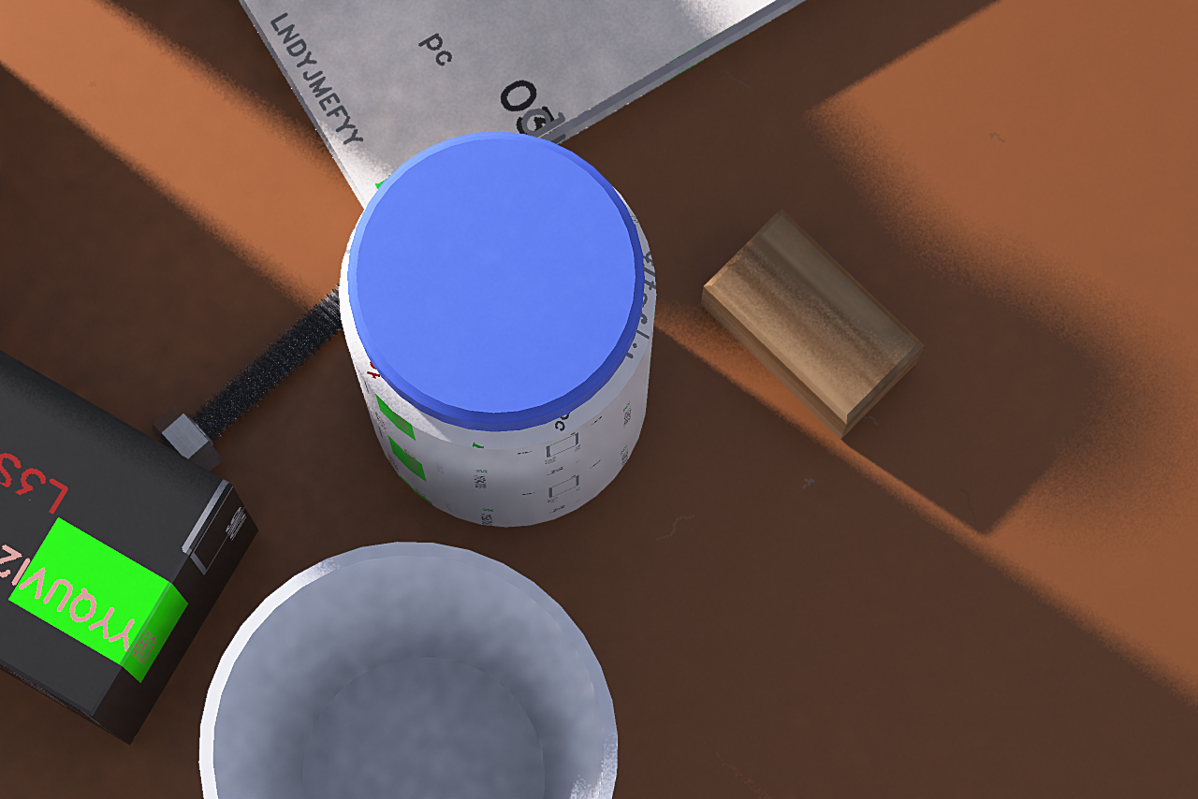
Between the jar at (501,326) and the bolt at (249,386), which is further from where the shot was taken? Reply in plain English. The bolt is farther.
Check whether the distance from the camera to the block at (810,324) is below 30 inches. no
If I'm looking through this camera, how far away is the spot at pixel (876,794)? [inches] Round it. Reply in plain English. I'd estimate 40 inches.
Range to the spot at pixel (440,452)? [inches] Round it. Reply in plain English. Depth: 36 inches.
